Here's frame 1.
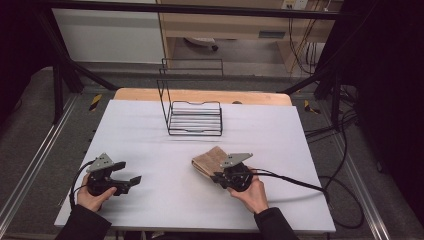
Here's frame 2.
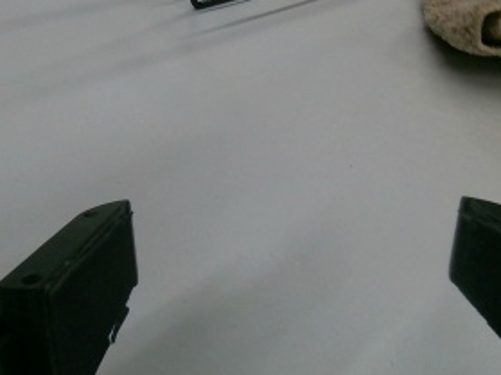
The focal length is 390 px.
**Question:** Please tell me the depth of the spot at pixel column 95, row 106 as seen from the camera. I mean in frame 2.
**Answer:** 186 mm

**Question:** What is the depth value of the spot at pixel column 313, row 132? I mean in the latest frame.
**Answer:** 194 mm

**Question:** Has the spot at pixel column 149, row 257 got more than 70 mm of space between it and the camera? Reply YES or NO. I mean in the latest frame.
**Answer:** YES

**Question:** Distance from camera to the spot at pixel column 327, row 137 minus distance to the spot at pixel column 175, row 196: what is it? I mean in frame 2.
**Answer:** 33 mm

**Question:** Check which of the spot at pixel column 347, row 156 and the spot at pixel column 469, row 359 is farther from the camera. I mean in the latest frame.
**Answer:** the spot at pixel column 347, row 156

